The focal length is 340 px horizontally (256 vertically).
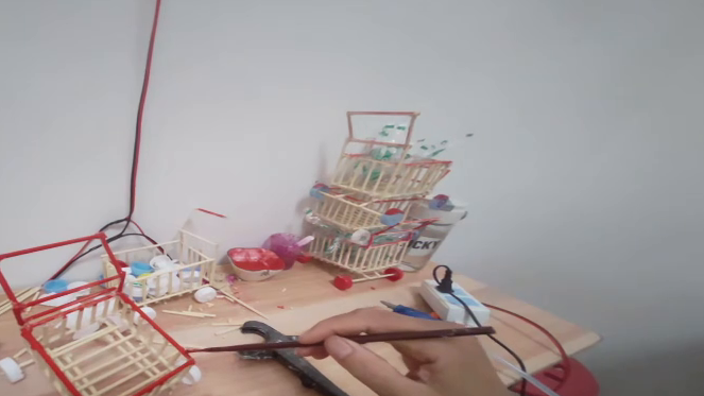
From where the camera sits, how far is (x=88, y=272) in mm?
365

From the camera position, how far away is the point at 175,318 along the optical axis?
36.7cm

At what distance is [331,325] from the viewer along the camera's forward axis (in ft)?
0.66

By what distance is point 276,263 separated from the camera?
565mm

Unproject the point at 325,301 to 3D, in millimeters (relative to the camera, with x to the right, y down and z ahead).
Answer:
(-30, 208, 524)

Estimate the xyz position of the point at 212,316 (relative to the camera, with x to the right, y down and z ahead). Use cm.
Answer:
(-16.8, 20.2, 39.3)

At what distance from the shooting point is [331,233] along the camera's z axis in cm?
62.0

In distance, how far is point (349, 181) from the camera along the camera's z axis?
0.58m

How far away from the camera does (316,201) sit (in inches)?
24.45

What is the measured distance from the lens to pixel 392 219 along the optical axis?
1.721 ft

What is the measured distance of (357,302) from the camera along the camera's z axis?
0.54 metres

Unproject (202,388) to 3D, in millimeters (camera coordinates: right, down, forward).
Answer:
(-133, 250, 272)
